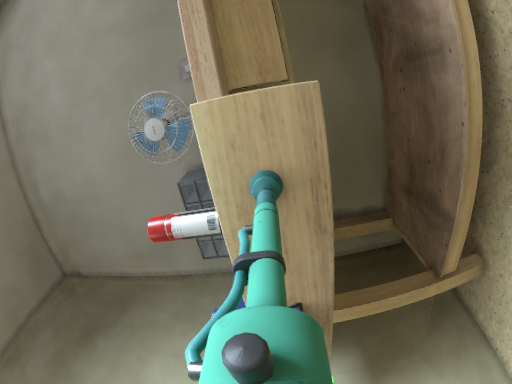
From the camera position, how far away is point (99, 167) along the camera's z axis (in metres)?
1.126

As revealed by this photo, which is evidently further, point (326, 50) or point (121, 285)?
point (121, 285)

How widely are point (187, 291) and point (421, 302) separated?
119.1 centimetres

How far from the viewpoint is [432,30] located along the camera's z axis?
439mm

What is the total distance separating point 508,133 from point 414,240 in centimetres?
55.6

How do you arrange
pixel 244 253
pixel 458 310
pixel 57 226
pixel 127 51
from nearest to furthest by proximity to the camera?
1. pixel 244 253
2. pixel 458 310
3. pixel 127 51
4. pixel 57 226

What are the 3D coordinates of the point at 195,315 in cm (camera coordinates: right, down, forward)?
(-29.7, 60.7, 105.4)

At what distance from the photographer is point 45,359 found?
28.39 inches

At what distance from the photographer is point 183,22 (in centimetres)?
34.8

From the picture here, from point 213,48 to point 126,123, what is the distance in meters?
0.870

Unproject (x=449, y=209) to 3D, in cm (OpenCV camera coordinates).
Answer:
(59.1, 5.3, 57.0)

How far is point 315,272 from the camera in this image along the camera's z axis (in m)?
0.272

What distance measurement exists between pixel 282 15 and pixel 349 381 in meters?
1.439

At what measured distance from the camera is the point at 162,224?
51.9cm

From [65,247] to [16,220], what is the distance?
0.450m

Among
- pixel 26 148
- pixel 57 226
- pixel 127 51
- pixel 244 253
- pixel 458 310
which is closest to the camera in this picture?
pixel 244 253

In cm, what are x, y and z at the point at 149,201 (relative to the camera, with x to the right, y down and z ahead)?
(-56.3, 5.0, 119.0)

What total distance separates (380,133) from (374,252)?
658 mm

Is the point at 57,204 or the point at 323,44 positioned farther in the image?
the point at 57,204

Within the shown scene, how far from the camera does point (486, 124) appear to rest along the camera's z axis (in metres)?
0.536

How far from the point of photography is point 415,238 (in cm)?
80.8

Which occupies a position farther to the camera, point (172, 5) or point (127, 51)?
point (127, 51)

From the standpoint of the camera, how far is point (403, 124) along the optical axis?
30.70 inches
